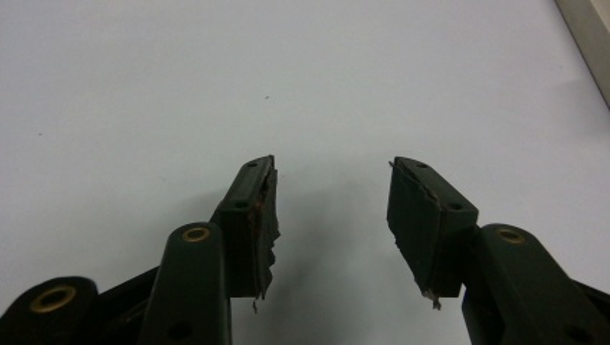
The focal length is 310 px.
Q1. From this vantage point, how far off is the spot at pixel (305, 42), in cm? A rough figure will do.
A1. Its depth is about 19cm.

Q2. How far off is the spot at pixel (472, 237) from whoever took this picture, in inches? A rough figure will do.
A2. 3in.

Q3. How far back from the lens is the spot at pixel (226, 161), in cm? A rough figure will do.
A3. I'd say 15cm.

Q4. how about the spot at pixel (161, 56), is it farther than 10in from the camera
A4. nope

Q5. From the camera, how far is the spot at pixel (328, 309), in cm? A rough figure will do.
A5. That's 12cm.

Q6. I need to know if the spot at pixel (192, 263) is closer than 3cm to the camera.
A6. nope

